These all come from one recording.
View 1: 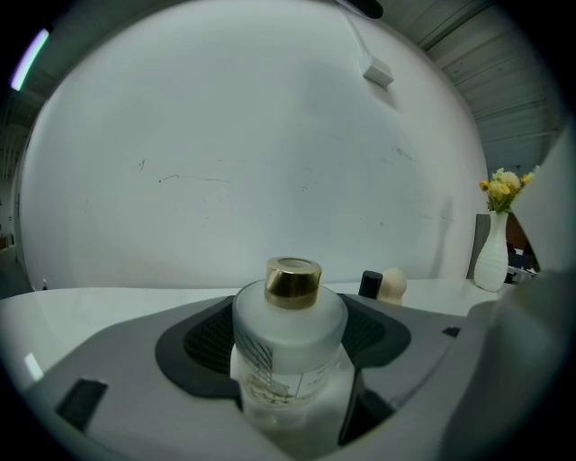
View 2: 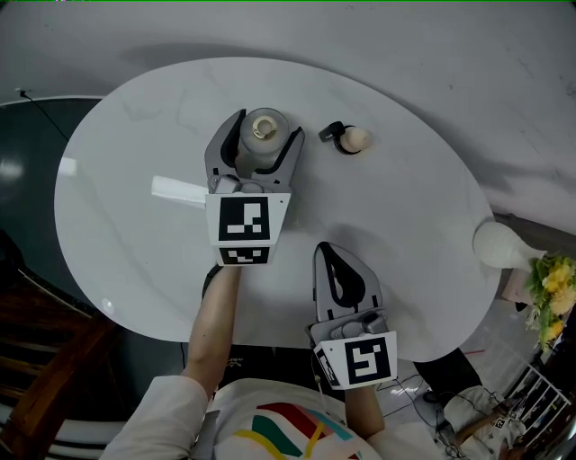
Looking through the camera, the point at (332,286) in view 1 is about 9 inches away.
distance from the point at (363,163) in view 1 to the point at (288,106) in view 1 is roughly 7 inches
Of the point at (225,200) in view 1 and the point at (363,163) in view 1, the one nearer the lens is the point at (225,200) in view 1.
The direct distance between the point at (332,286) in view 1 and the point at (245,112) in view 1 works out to 14 inches.
